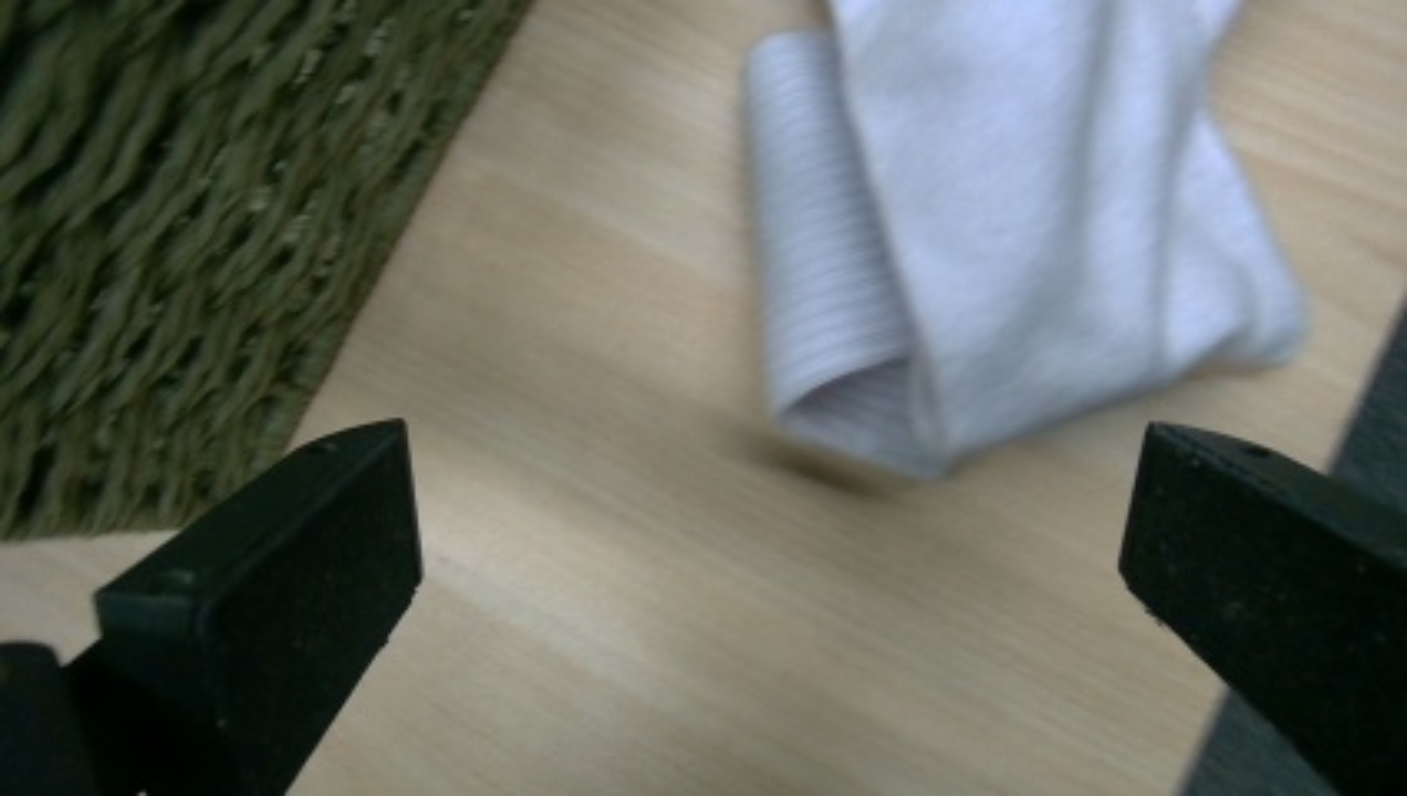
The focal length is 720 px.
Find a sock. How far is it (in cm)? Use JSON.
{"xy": [1000, 217], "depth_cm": 10.4}
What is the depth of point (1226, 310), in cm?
11.6
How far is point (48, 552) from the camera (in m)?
0.155
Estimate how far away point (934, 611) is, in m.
0.140
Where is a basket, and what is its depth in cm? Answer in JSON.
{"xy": [204, 217], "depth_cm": 10.5}
